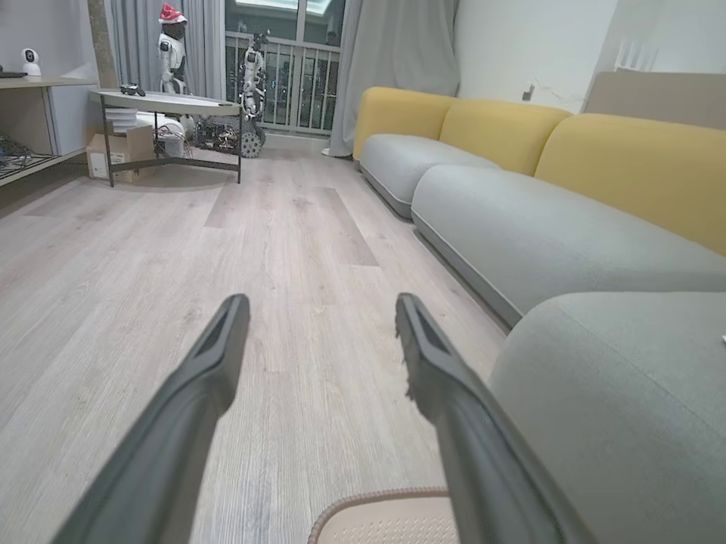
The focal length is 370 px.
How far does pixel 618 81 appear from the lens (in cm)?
179.6

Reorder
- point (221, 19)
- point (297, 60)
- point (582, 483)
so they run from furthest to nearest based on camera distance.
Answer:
point (297, 60) > point (221, 19) > point (582, 483)

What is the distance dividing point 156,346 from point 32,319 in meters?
0.356

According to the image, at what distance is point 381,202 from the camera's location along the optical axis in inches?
91.93

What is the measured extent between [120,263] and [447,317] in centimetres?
110.8

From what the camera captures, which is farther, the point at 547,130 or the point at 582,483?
the point at 547,130

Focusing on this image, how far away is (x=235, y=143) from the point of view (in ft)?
9.684

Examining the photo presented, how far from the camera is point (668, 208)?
1273 millimetres

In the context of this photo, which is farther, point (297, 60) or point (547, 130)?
point (297, 60)

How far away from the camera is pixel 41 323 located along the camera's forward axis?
2.839 feet

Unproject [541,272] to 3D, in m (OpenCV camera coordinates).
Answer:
(0.472, -0.001, 1.018)

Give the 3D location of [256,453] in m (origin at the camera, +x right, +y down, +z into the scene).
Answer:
(-0.196, 0.335, 0.673)

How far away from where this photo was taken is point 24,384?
2.305ft

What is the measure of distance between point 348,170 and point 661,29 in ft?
6.751

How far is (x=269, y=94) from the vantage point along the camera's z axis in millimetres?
3487

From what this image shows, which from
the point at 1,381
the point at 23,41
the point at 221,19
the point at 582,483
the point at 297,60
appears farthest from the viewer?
the point at 297,60

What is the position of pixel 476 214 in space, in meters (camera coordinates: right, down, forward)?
(0.399, -0.209, 1.346)

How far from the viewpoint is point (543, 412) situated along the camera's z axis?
62.8 centimetres

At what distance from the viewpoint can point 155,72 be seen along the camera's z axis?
2.780 metres

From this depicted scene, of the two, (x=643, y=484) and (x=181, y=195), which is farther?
(x=181, y=195)

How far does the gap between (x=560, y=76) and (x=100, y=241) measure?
8.264 ft

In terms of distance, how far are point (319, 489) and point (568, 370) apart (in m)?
0.451

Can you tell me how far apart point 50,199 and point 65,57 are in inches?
43.72
